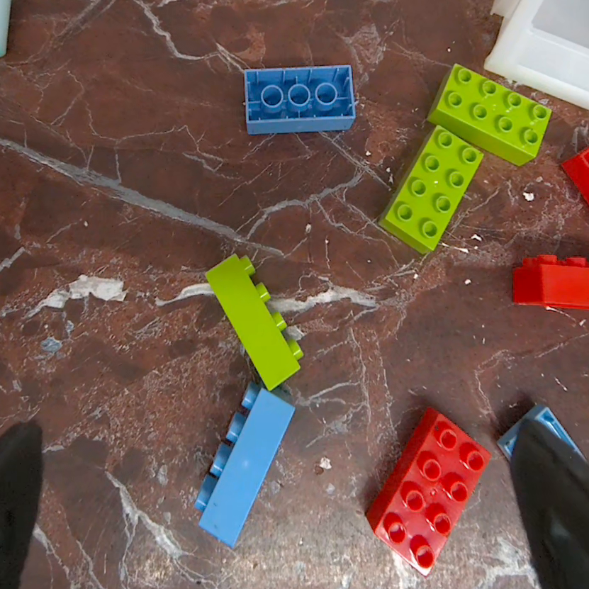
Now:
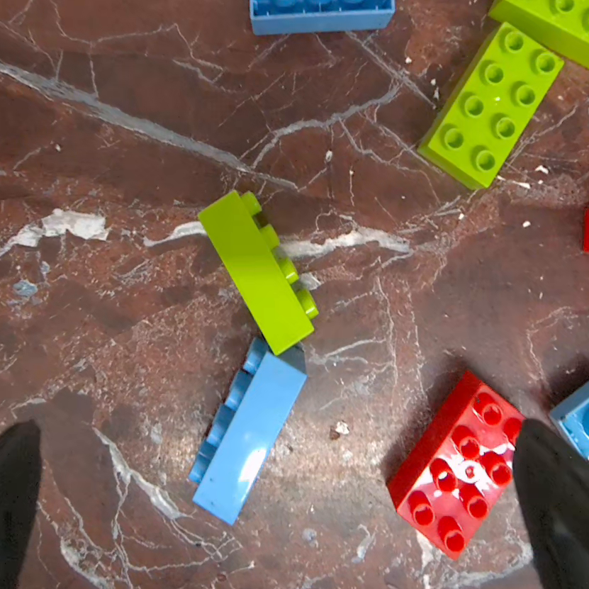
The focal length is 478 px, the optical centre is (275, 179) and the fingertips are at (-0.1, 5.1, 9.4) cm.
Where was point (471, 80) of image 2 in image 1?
[415, 168]
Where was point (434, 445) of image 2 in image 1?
[403, 471]
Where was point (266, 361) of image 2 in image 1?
[261, 396]
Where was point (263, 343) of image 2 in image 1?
[258, 383]
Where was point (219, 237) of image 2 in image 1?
[222, 292]
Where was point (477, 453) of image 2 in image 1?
[438, 474]
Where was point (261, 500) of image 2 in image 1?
[255, 535]
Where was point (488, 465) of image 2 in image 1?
[448, 485]
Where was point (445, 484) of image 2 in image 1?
[414, 504]
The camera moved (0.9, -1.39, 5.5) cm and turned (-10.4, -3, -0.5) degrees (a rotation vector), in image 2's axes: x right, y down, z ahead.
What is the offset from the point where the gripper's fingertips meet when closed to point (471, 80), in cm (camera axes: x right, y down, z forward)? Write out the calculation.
In image 1: (415, 168)
Lens distortion: small
Corrected for the turn = (415, 168) rotated by (10.4, 3, 0.5) degrees = (446, 80)
Disparity in x = 446 - 471 = -25 px
Pixels from centre = 446 - 275 = 171 px
Depth = (focal length * move right - pixels from centre * move ahead) / disparity = (478 * 0.9 - 171 * 5.5) / (-25) = (430.2 - 940.5) / (-25) = -510.3 / (-25) = 20.4 cm
Right of the camera: about 8.4 cm
Down from the camera: about -4.0 cm
Offset = (right, down, depth) - fingertips = (8.4, -4.0, 20.4) - (-0.1, 5.1, 9.4) = (8.5, -9.1, 11.0) cm
Would the fingertips close on that exact spot? no
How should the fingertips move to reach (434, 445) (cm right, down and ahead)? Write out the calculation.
In image 1: (403, 471)
Lens distortion: small
Corrected for the turn = (403, 471) rotated by (10.4, 3, 0.5) degrees = (416, 367)
Disparity in y = 367 - 445 = -78 px
Pixels from centre = 367 - 179 = 188 px
Depth = (focal length * move down - pixels from centre * move ahead) / disparity = (478 * (-1.39) - 188 * 5.5) / (-78) = (-664.42 - 1034) / (-78) = -1698.42 / (-78) = 21.8 cm
Right of the camera: about 7.2 cm
Down from the camera: about 11.4 cm
Offset = (right, down, depth) - fingertips = (7.2, 11.4, 21.8) - (-0.1, 5.1, 9.4) = (7.3, 6.3, 12.4) cm
Would the fingertips close on that exact spot? no
